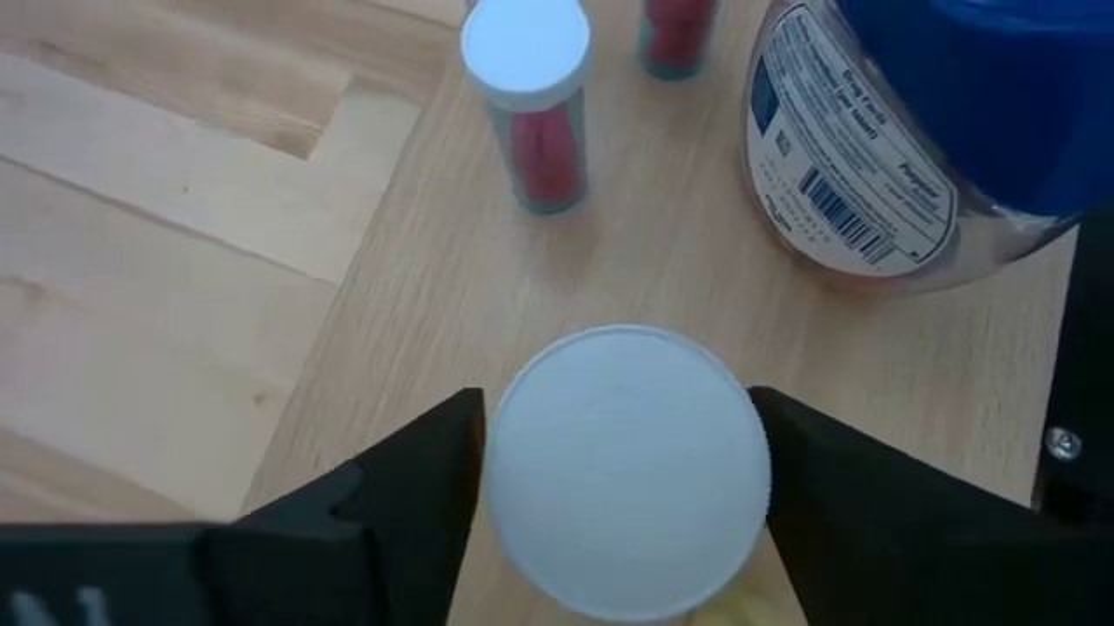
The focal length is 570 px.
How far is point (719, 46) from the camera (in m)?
0.180
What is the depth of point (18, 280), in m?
0.227
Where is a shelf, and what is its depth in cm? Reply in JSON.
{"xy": [401, 298], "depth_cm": 16.8}
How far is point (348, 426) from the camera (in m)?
0.161
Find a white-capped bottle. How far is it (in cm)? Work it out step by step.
Location: (629, 470)
Edge pixels: (487, 455), (770, 491)
Apparent span = sqrt((770 - 487)^2 + (491 - 455)^2) = 285 px
Actual span: about 4.2 cm
Depth = focal length * actual span / apparent span = 570 * 4.2 / 285 = 8.4 cm
